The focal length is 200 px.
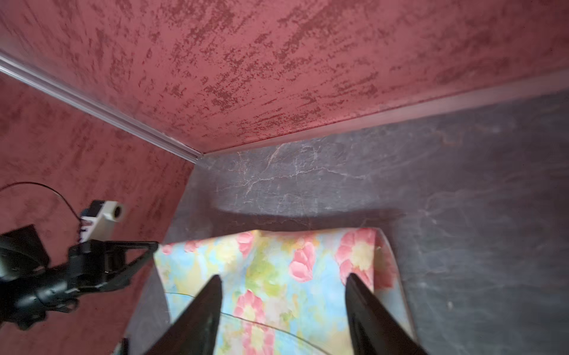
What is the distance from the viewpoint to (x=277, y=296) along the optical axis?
205mm

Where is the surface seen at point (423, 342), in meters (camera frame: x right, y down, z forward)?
(0.102, 0.112, 0.142)

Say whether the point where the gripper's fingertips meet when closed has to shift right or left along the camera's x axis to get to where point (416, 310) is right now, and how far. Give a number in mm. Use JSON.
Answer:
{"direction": "right", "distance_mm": 102}

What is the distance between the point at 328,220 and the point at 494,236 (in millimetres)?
133

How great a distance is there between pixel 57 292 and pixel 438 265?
477 mm

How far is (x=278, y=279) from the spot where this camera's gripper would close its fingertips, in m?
0.125

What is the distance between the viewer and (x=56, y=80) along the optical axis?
49.6cm

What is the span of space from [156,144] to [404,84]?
0.704 m

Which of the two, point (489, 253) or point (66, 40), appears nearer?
point (489, 253)

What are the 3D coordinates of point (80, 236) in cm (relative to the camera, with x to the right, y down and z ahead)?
(-33.0, 9.6, 32.8)

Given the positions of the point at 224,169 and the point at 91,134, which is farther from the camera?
the point at 91,134

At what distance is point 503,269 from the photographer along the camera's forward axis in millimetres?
129

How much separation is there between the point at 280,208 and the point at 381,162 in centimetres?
15.1

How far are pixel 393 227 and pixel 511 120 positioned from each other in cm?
11.7

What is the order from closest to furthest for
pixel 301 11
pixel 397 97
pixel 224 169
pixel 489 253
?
pixel 489 253, pixel 301 11, pixel 397 97, pixel 224 169

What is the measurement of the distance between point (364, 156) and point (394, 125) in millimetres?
43

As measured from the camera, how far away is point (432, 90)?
208 mm

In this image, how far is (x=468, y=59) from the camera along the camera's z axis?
0.558ft

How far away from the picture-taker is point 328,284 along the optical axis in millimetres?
171

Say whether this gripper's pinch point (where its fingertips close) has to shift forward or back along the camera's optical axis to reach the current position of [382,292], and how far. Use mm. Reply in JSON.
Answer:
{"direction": "forward", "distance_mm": 60}

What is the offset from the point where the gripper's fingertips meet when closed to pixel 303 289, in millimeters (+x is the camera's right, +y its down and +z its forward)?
(20, 51, 92)

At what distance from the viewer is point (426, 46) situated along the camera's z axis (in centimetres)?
17.0

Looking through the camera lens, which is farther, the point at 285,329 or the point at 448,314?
the point at 285,329

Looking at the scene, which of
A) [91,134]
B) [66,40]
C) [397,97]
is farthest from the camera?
[91,134]

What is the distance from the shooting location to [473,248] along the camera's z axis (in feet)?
0.466

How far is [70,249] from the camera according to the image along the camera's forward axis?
0.299 m

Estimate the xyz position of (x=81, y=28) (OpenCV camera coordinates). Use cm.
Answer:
(-28.2, -19.2, 28.1)
